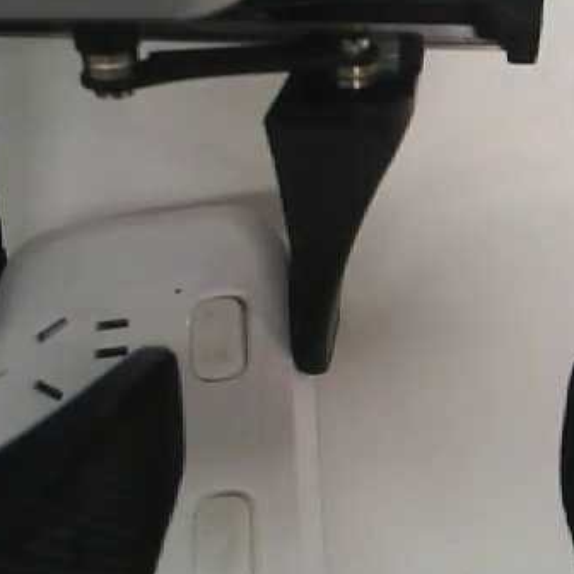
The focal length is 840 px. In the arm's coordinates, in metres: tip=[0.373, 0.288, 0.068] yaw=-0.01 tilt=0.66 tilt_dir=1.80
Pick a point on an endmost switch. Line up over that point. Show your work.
Endmost switch: pixel (224, 516)
Spot straight below the gripper: (423, 461)
Gap right in the picture ≈ -0.040 m
Gap up in the picture ≈ -0.012 m
Picture right, in the arm's axes = (cos(yaw), sin(yaw)) = (cos(-0.01), sin(-0.01)) = (1.000, -0.010)
Picture up, in the arm's axes = (-sin(yaw), cos(yaw)) = (0.010, 1.000)
Move = gap right × picture right + gap up × picture up = -0.040 × (1.000, -0.010) + (-0.012) × (0.010, 1.000) = (-0.040, -0.012) m
Target = tip + move = (0.373, 0.288) + (-0.040, -0.012) = (0.333, 0.276) m
Distance to move = √((-0.040)² + (-0.012)²) = 0.042 m
Already lined up (within 0.02 m)? 0.042 ≥ 0.02, so no
